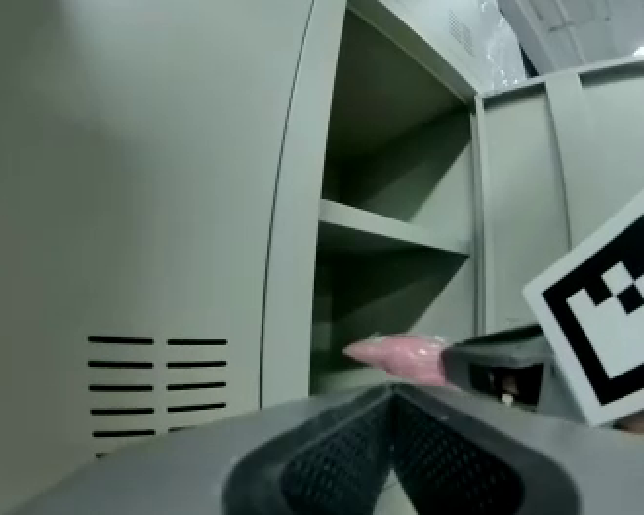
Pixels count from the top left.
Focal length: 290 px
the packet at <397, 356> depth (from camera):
23.3cm.
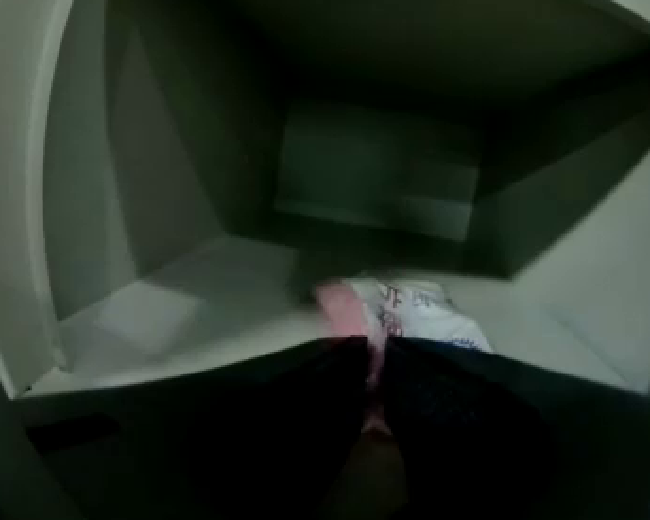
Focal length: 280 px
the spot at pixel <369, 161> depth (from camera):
42.0cm.
